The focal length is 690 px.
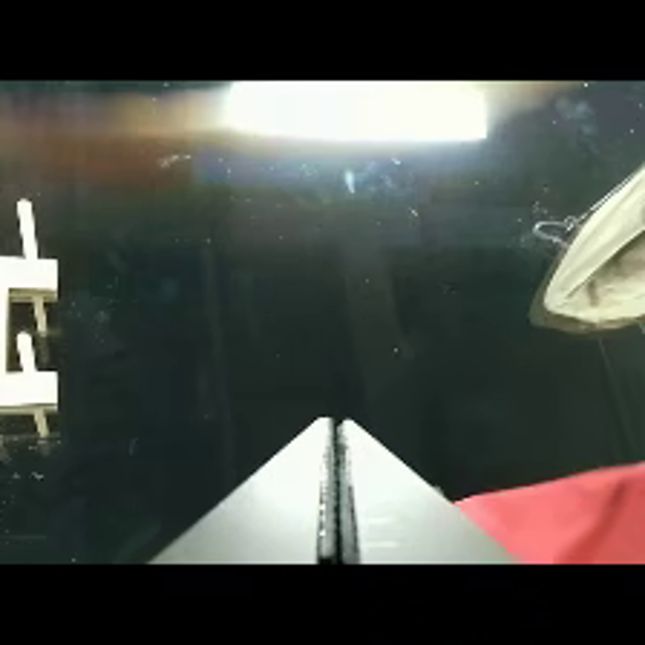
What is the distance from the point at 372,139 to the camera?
2.417 feet

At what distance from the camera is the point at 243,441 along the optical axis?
544 millimetres

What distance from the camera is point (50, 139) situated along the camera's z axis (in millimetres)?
613

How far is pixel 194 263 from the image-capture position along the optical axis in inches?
23.73

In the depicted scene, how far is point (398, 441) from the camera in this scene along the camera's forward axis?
585 millimetres

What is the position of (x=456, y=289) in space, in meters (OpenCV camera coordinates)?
(0.153, -0.044, 0.681)

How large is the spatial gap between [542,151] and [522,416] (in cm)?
35.1

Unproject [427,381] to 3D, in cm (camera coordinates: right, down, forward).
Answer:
(11.4, 4.3, 62.3)

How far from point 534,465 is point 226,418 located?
28.0cm

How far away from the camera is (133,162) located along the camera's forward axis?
629 mm

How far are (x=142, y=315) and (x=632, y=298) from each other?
1.724ft

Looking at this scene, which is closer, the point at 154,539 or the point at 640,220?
the point at 154,539

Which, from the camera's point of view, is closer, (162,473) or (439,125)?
(162,473)

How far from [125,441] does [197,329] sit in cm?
11.3

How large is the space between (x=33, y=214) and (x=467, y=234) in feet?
1.383

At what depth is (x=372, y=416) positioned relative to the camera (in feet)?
1.933

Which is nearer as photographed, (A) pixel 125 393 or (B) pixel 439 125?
(A) pixel 125 393

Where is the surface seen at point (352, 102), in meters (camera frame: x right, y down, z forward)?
(0.056, -0.252, 0.752)

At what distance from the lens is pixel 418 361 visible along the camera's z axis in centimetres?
62.9

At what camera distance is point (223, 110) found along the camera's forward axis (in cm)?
68.9

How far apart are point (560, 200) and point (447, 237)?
17.3 centimetres
